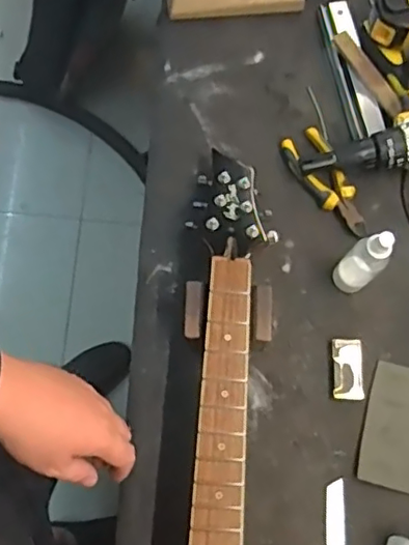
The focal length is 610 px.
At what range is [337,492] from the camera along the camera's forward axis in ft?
2.20

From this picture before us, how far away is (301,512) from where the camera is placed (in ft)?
2.19

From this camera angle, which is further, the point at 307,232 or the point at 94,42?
the point at 94,42

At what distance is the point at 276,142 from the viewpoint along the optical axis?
31.63 inches

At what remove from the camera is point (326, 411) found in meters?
0.70

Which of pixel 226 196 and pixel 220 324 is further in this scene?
pixel 226 196

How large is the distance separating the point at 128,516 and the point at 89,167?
3.666ft

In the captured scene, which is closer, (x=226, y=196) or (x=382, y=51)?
(x=226, y=196)

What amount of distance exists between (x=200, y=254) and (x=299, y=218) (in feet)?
0.46

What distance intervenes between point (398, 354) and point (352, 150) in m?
0.25

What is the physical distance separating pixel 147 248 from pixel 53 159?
955mm

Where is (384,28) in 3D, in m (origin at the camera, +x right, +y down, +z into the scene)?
(0.223, -0.302, 0.777)

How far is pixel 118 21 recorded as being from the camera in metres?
1.45

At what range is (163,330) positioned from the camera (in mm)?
721

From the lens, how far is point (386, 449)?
68.5cm

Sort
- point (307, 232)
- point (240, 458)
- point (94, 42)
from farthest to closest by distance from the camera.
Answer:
1. point (94, 42)
2. point (307, 232)
3. point (240, 458)

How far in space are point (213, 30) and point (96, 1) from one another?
636mm

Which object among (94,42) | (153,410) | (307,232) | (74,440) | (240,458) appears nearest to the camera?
(74,440)

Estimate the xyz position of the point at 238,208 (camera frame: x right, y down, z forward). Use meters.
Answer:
(0.039, -0.073, 0.715)

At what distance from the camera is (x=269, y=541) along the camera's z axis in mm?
656

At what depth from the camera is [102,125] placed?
5.374ft

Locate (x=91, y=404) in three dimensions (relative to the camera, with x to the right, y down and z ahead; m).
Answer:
(-0.098, 0.115, 0.526)

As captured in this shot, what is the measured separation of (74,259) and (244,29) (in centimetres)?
83.1
